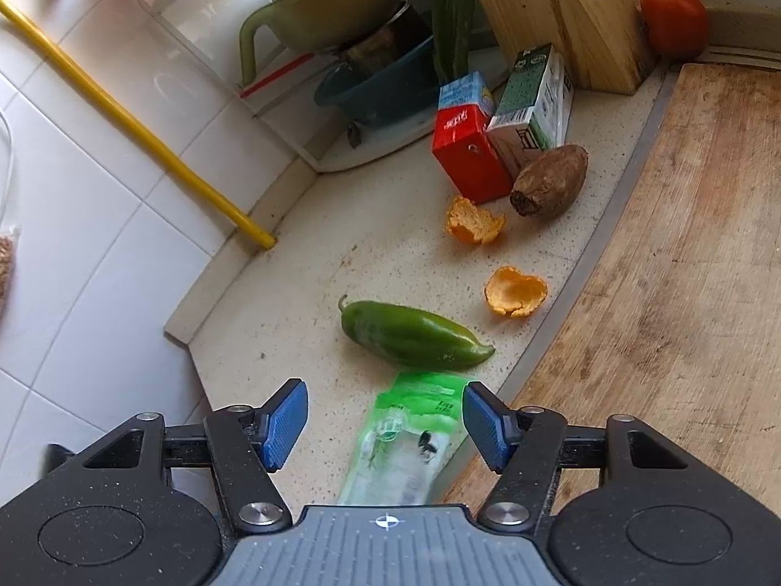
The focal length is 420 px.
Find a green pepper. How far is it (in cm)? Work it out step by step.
Pixel: (416, 335)
Opposite edges: (405, 367), (421, 309)
Span in pixels = √((421 − 405)² + (367 − 309)²) = 60 px
True span ≈ 4.0 cm
Depth = focal length × true span / span in pixels = 420 × 4.0 / 60 = 28.0 cm
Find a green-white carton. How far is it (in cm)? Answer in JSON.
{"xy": [535, 102], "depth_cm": 27.7}
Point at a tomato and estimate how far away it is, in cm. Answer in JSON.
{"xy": [673, 22], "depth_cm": 23.4}
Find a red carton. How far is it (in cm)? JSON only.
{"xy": [469, 141], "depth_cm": 28.8}
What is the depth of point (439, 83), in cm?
42.5
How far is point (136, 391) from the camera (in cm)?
52.9
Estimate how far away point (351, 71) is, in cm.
48.0
